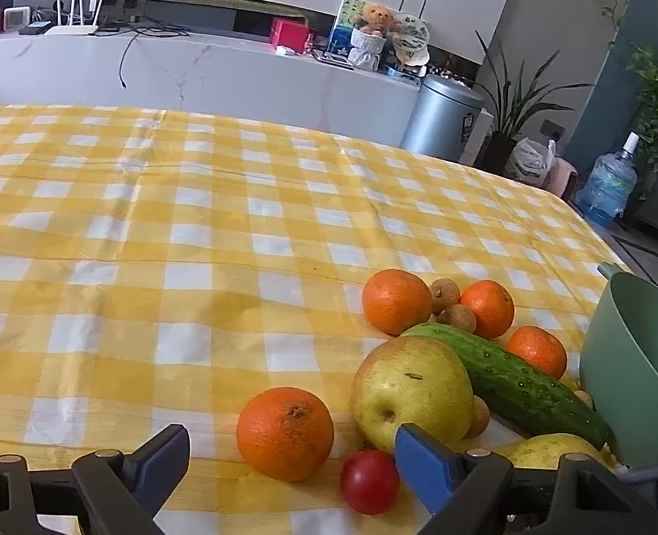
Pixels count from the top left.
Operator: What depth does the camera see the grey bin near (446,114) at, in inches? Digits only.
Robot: 62.4
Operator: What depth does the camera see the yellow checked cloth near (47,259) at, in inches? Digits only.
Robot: 10.1
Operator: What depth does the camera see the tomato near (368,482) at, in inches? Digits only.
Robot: 7.2
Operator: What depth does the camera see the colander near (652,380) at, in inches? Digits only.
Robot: 8.6
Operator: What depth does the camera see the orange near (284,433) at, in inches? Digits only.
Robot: 7.1
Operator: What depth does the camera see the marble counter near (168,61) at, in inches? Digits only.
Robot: 57.1
